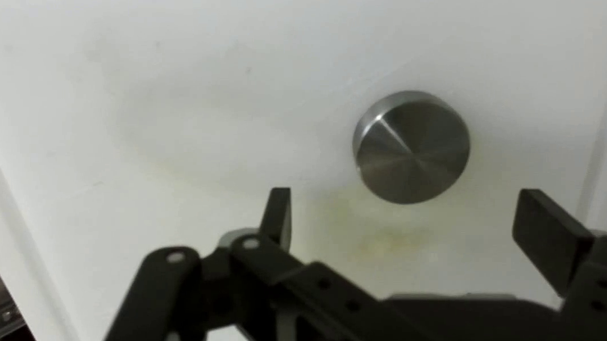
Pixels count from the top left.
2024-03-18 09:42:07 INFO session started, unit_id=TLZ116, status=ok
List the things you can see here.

A round silver metal object, a white surface with faint yellowish stains, and the black jaws of a gripper.

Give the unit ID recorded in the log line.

TLZ116

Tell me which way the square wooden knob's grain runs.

The knob-like object isn't square or wooden; it is round and looks like brushed metal.

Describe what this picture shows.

A black gripper is positioned over a white, slightly stained surface with a shiny round metal object on it.

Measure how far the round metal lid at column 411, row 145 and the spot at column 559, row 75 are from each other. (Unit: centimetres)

6.4

